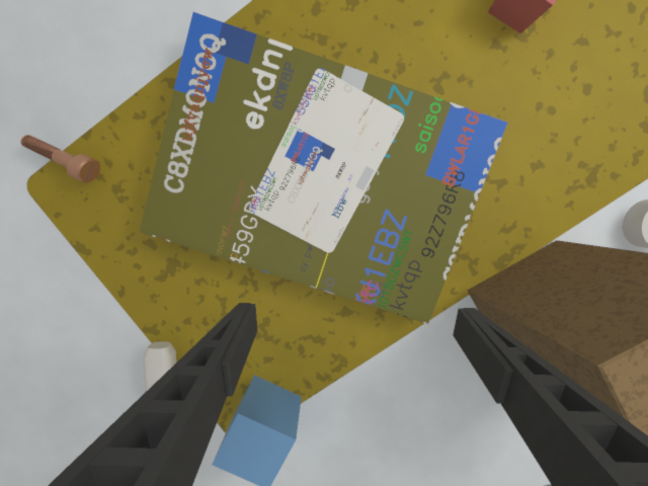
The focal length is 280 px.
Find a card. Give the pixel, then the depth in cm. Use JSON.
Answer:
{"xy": [325, 161], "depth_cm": 15.4}

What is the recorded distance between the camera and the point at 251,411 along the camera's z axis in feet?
0.519

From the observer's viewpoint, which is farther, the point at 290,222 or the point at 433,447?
the point at 433,447

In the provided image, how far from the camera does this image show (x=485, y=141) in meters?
0.153

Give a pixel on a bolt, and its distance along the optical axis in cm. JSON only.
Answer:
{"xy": [74, 164], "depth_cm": 15.6}

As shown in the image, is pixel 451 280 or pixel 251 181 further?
pixel 451 280

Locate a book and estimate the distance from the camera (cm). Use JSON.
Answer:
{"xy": [243, 137], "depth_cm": 15.3}

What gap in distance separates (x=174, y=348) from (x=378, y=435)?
151 mm

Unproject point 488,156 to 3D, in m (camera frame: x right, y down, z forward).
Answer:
(0.091, -0.048, 0.154)

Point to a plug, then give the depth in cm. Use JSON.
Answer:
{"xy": [157, 361], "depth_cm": 17.4}

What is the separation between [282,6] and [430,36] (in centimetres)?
8.7

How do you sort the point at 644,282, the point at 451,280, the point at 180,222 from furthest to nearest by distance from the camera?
1. the point at 451,280
2. the point at 180,222
3. the point at 644,282

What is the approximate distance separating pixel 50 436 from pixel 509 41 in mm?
394

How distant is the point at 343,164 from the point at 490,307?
115 millimetres

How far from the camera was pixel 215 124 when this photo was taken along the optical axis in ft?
0.500

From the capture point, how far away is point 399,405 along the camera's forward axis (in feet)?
0.628

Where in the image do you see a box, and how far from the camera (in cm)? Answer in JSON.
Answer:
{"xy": [580, 318], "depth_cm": 11.4}

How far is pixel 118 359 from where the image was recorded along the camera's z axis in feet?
0.616

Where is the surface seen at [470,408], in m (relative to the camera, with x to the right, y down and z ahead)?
(0.101, 0.114, 0.191)

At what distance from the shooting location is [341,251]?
0.161 m

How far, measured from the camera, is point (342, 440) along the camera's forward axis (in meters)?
0.195

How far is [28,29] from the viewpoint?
6.39 inches

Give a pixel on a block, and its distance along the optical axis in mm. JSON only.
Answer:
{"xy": [260, 433], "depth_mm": 154}
